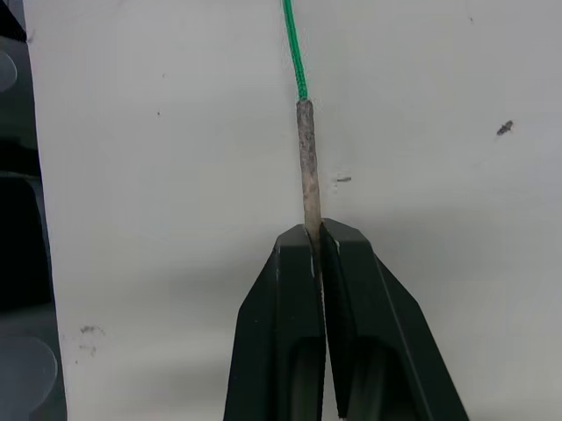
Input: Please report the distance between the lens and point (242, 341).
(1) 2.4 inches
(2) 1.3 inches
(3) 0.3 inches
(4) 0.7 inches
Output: 1
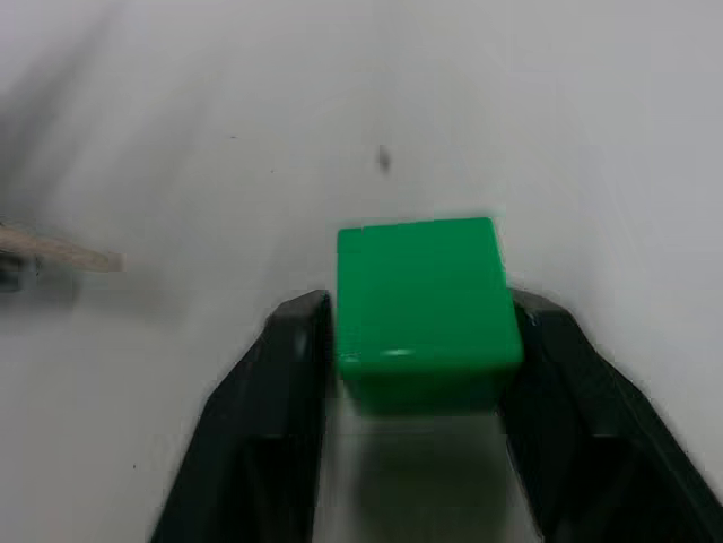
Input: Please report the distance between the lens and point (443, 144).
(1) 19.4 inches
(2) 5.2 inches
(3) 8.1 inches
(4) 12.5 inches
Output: 2
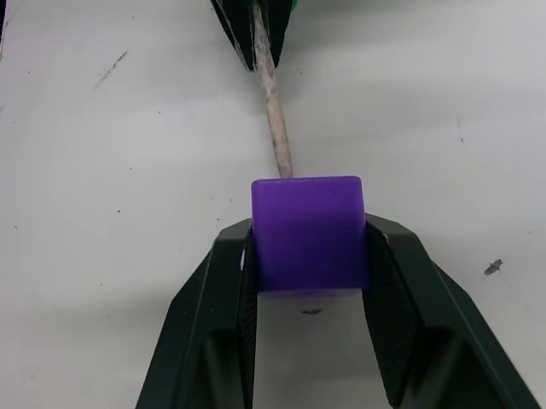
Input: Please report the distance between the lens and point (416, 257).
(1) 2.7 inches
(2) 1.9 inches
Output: 1
